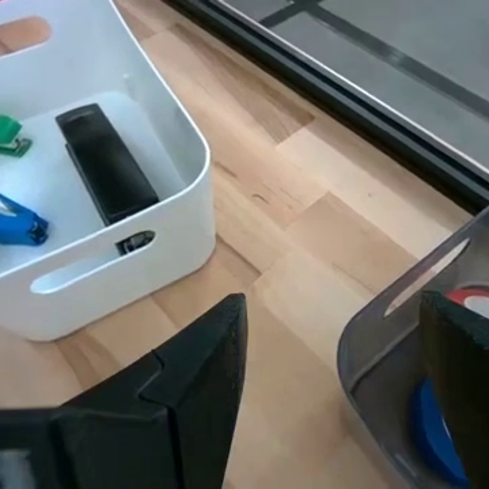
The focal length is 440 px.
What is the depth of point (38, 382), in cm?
23.0
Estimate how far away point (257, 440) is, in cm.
21.8
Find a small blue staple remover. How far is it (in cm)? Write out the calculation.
Position in the image: (11, 224)
Endpoints: (1, 243), (22, 205)
Apparent size = √((22 - 1)² + (243 - 205)²) = 43 px
Actual size ≈ 2.6 cm
Depth = focal length · actual size / apparent size = 440 · 2.6 / 43 = 26.6 cm
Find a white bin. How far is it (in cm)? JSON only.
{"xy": [50, 86], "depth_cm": 31.7}
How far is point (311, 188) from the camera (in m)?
0.30
